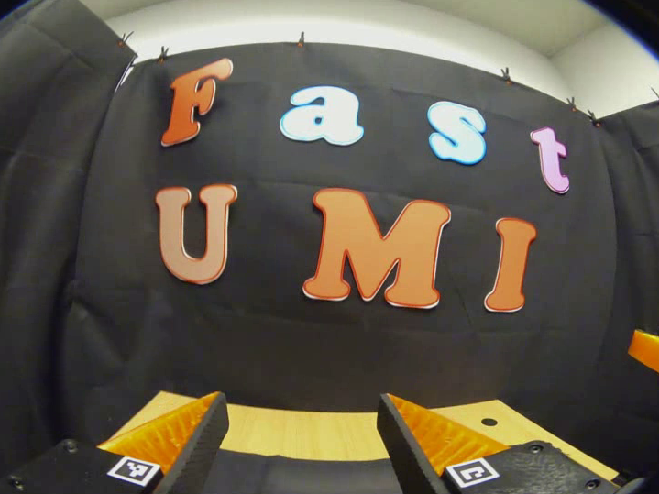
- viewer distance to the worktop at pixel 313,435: 618mm
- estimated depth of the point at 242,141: 786mm
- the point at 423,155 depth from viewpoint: 794mm
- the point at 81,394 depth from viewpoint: 622mm
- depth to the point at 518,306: 802mm
